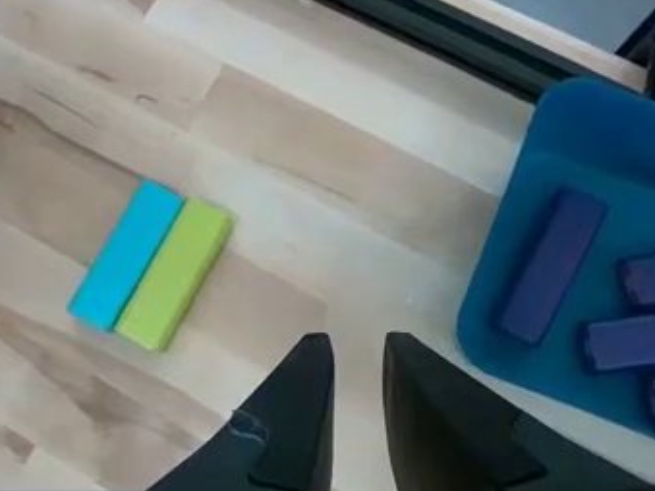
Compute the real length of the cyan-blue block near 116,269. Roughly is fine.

Approx. 8 cm.

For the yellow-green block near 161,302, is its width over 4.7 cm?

No.

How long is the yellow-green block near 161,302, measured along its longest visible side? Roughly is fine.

Approx. 8 cm.

